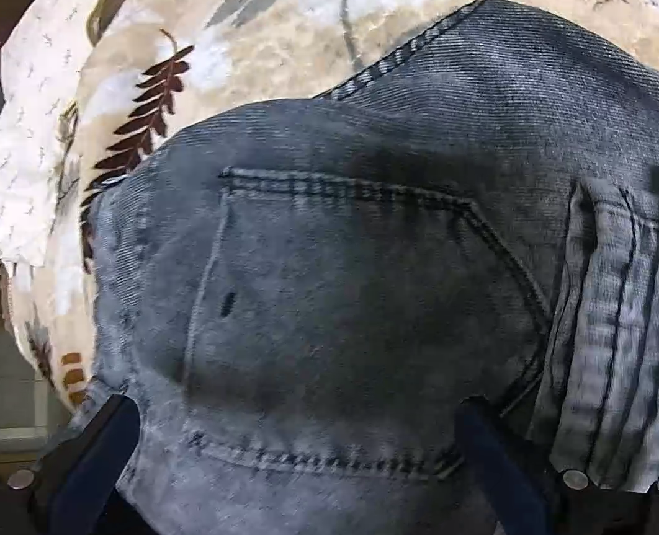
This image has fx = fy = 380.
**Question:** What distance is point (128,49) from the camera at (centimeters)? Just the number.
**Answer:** 25.1

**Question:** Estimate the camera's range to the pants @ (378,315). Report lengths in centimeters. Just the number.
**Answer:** 13.0

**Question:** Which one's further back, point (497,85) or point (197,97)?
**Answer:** point (197,97)

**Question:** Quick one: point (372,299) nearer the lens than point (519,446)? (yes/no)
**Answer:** No.

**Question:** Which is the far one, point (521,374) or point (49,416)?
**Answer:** point (49,416)

